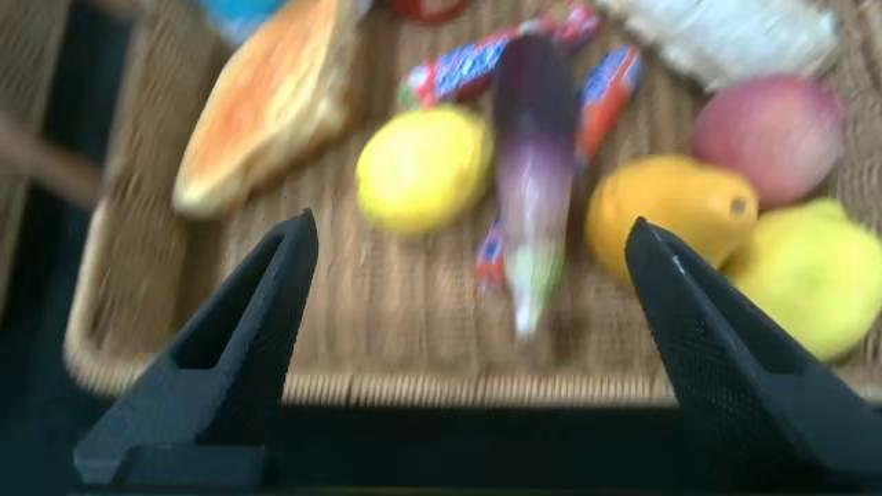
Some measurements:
Width-wise, the purple eggplant near <534, 88> comes in at 37 mm.
The estimated depth of the purple eggplant near <534, 88> from the camera is 233 mm.
